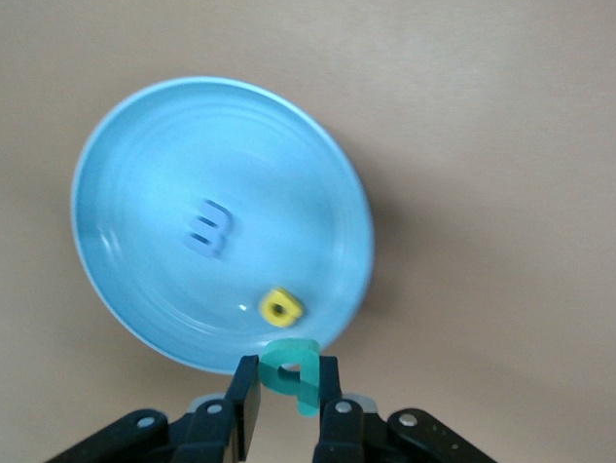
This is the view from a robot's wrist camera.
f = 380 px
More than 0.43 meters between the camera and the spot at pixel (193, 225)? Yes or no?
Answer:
No.
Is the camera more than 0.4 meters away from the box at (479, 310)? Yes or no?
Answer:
No box in view.
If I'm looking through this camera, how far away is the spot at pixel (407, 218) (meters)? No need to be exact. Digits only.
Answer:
0.24
